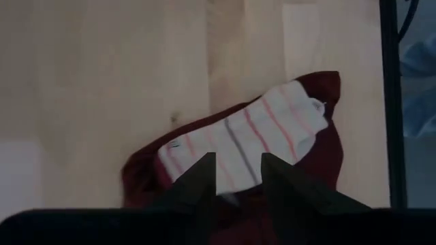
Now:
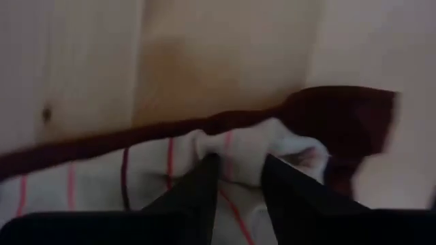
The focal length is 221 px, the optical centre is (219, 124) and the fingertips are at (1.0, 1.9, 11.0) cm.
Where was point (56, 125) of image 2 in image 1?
[177, 124]
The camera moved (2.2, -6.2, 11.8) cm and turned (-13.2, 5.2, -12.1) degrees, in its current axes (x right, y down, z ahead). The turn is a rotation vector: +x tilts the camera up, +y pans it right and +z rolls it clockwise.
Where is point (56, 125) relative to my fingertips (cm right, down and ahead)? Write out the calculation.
In image 1: (177, 124)
Lens distortion: small
With the camera's turn undone = (177, 124) rotated by (13.2, -5.2, 12.1) degrees = (161, 60)
Shift in x = 161 - 56 = 105 px
Pixels from centre = 161 - 219 = -58 px
Depth = (focal length * move right - pixels from centre * move ahead) / shift = (221 * 2.2 - (-58) * 11.8) / 105 = (486.2 - (-684.4)) / 105 = 1170.6 / 105 = 11.1 cm
Right of the camera = (x - centre x) * depth / focal length = (56 - 219) * 11.1 / 221 = -8.2 cm
Down from the camera = (y - centre y) * depth / focal length = (125 - 124) * 11.1 / 221 = 0.1 cm
From the fingertips = (right, down, depth) - fingertips = (-8.2, 0.1, 11.1) - (1.0, 1.9, 11.0) = (-9.2, -1.8, 0.1) cm
Between the fingers? no
